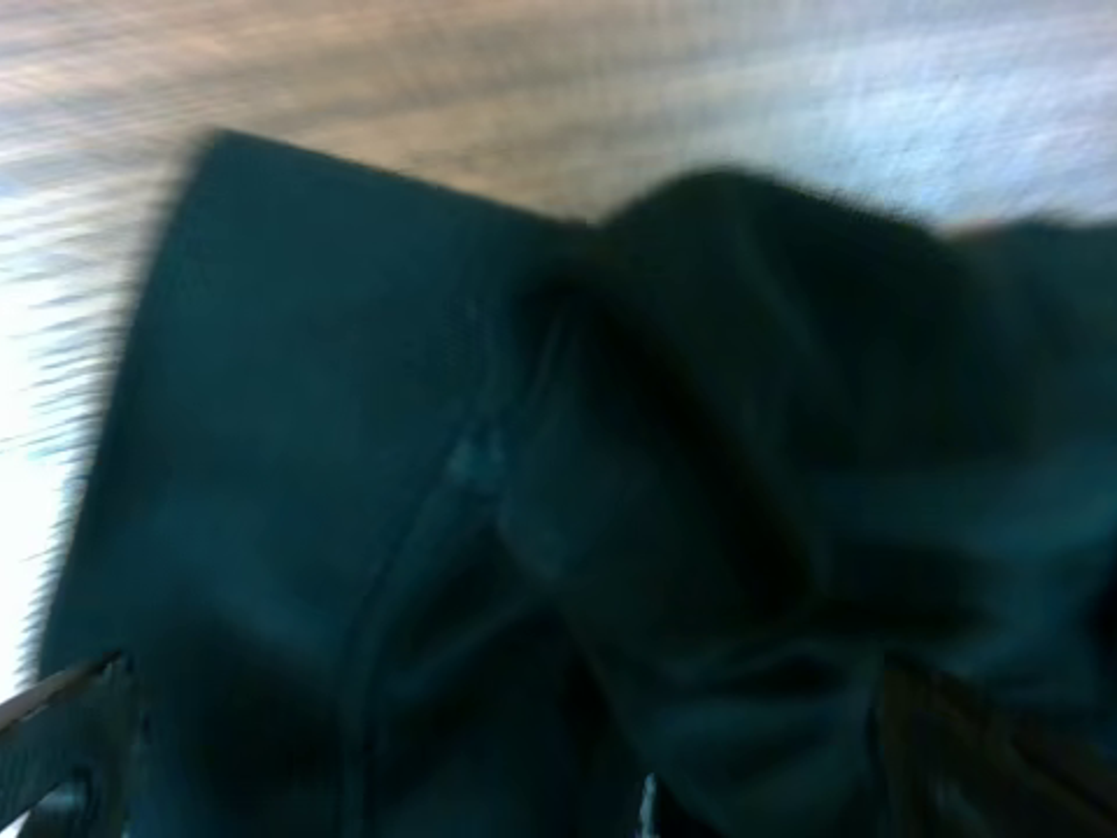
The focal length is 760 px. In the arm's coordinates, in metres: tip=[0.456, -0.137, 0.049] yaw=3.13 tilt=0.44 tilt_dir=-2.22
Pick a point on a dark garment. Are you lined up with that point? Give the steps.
Dark garment: at (550, 485)
Where the gripper would land: (430, 559)
Gap right in the picture ≈ 0.024 m
Gap up in the picture ≈ 0.013 m
Picture right, in the arm's axes = (cos(yaw), sin(yaw)) = (cos(3.13), sin(3.13)) = (-1.000, 0.012)
Picture up, in the arm's axes = (-sin(yaw), cos(yaw)) = (-0.012, -1.000)
Move = gap right * picture right + gap up * picture up = 0.024 * (-1.000, 0.012) + 0.013 * (-0.012, -1.000) = (-0.024, -0.013) m
Goal = tip + move = (0.456, -0.137) + (-0.024, -0.013) = (0.432, -0.150) m
Length of the move = sqrt((-0.024)^2 + (-0.013)^2) = 0.027 m
Lined up (within 0.02 m)? 0.027 >= 0.02, so no
